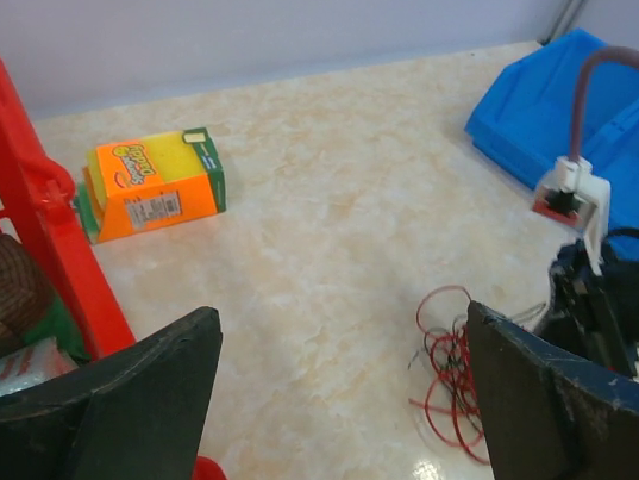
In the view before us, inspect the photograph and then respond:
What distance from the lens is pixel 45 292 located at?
334 mm

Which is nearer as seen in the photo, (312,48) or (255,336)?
(255,336)

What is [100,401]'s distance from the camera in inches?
3.08

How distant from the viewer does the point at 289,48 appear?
2.260ft

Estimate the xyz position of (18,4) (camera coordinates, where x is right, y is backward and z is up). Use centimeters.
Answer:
(-31.7, -50.8, 24.8)

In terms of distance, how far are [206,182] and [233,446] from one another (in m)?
0.257

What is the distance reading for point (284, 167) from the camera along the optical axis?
0.592 metres

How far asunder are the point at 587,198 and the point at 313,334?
271 millimetres

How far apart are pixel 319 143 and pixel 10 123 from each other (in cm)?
41.3

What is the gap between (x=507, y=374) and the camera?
0.354 ft

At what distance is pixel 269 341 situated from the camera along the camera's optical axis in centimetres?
45.1

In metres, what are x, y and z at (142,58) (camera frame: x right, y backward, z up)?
(-0.226, -0.608, 0.231)

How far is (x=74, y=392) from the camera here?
81mm

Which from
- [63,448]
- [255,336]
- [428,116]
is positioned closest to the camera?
[63,448]

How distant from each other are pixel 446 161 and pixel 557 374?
1.911 feet

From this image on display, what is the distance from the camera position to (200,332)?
0.130 metres

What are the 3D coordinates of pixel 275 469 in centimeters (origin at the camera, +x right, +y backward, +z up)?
(-3.7, -38.3, -19.2)

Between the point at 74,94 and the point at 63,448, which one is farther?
the point at 74,94

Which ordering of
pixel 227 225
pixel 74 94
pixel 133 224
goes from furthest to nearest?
pixel 74 94, pixel 227 225, pixel 133 224

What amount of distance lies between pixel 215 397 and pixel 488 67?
0.696 metres

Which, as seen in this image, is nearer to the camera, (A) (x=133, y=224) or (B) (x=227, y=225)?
(A) (x=133, y=224)

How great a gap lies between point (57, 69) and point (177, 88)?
0.145m

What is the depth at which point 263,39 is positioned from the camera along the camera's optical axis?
661 mm
